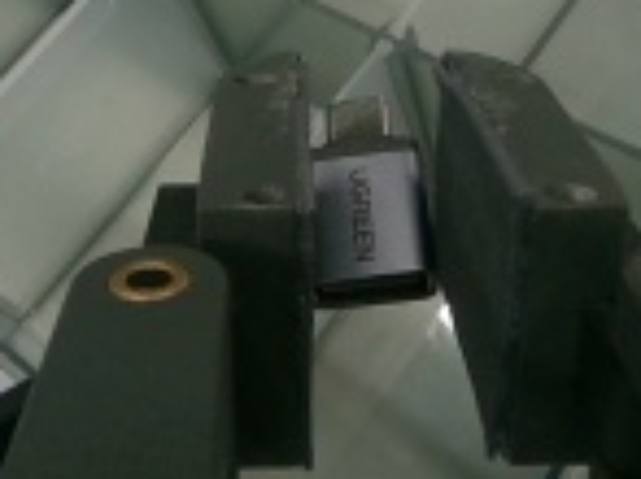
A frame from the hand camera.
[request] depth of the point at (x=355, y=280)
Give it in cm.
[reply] 9.6 centimetres.
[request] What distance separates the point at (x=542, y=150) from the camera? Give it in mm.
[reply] The camera is 83 millimetres from the point at (x=542, y=150).
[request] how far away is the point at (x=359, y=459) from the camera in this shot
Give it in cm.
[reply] Looks like 14.8 centimetres.
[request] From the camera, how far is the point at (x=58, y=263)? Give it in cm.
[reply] It's 17.2 centimetres away.
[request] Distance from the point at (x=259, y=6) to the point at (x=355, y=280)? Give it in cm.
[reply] Around 6.8 centimetres, point to point.
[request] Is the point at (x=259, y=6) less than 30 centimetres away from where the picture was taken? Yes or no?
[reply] Yes.
